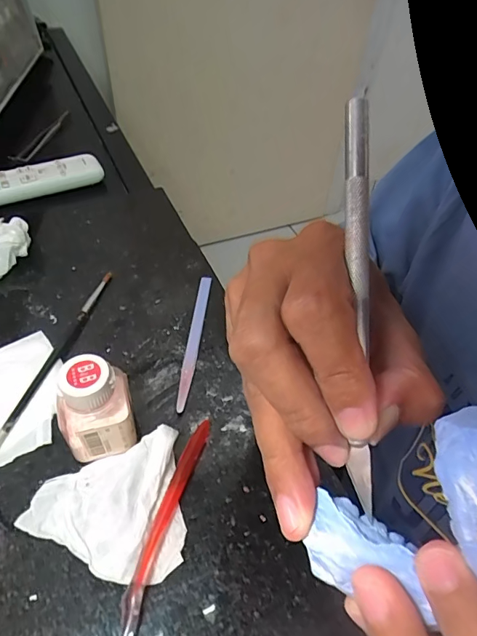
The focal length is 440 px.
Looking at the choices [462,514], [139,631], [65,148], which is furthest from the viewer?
[65,148]

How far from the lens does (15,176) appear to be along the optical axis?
0.498 metres

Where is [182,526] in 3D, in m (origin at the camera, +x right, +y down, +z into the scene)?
(-0.034, 0.125, 0.267)

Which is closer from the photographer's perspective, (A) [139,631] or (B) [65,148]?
(A) [139,631]

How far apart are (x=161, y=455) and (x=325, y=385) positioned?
0.173 m

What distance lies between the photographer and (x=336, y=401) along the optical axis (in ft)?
0.452

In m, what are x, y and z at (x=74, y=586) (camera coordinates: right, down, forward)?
(-0.090, 0.148, 0.245)

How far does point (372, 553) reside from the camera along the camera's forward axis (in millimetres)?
133

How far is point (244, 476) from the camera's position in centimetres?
29.1

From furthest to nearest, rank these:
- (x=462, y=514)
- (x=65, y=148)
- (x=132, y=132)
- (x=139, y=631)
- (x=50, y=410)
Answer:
(x=132, y=132), (x=65, y=148), (x=50, y=410), (x=139, y=631), (x=462, y=514)

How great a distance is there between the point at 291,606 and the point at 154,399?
156mm

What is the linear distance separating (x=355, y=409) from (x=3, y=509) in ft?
0.784

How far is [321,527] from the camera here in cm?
13.9

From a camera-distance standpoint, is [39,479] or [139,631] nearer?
[139,631]

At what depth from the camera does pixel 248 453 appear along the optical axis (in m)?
0.301

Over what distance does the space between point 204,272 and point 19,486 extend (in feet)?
0.743

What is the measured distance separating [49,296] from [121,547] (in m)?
0.221

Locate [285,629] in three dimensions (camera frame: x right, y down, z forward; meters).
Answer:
(0.025, 0.166, 0.237)

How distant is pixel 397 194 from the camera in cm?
35.4

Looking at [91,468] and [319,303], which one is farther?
[91,468]

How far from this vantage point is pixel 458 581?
0.117 m

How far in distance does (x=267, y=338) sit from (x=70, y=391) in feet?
0.495

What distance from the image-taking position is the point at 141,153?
1.211 metres
